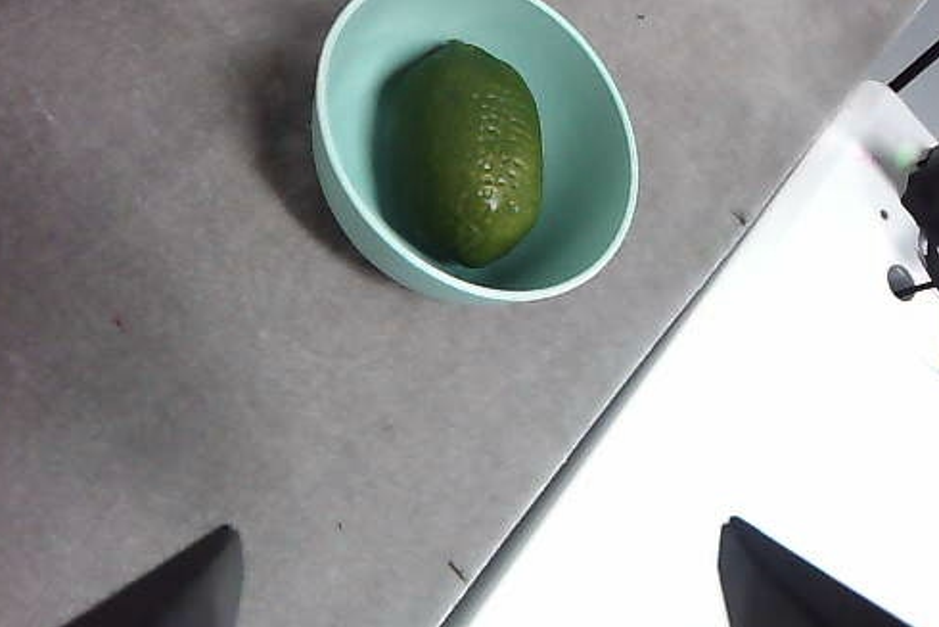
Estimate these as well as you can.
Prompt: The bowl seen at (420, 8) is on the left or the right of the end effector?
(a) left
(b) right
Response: a

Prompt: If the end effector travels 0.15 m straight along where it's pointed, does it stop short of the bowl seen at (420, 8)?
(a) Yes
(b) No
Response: a

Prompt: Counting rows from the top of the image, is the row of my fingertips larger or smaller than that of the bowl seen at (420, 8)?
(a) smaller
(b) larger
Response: b

